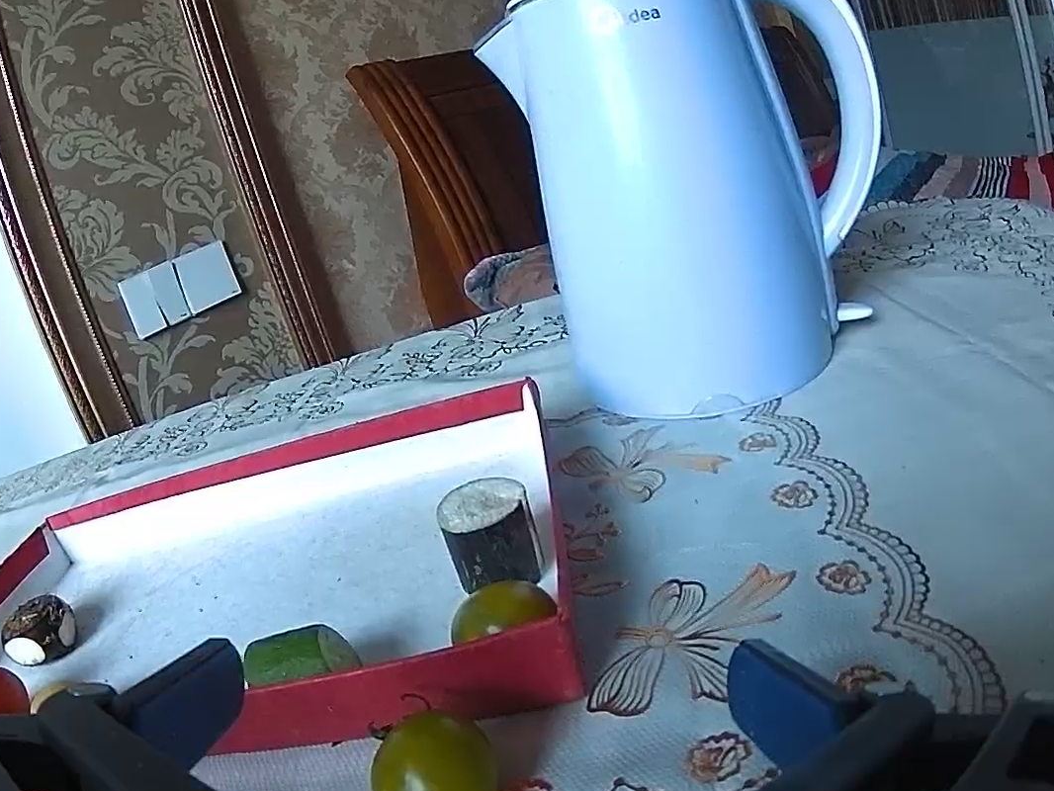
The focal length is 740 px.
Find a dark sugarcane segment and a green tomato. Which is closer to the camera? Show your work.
Dark sugarcane segment: pixel (487, 524), depth ≈ 25.2 cm
Green tomato: pixel (433, 774), depth ≈ 16.9 cm
Comparison: 16.9 < 25.2
Closer to the camera: green tomato
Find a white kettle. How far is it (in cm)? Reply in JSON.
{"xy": [691, 229], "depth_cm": 32.9}
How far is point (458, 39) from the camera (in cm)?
129.8
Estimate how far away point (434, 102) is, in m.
1.189
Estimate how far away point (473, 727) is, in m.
0.183
